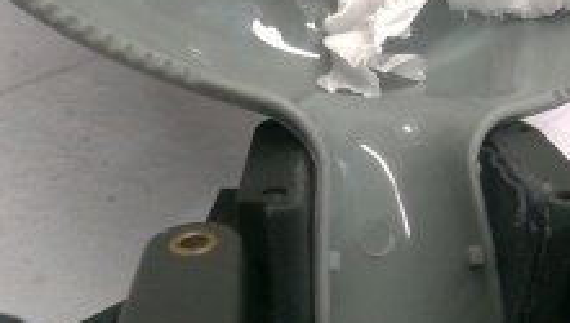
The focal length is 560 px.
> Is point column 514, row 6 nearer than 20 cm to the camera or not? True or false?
true
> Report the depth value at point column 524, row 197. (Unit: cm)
7.8
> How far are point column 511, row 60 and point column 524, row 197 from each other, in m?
0.048
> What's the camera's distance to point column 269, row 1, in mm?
119
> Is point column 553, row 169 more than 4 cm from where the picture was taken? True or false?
true
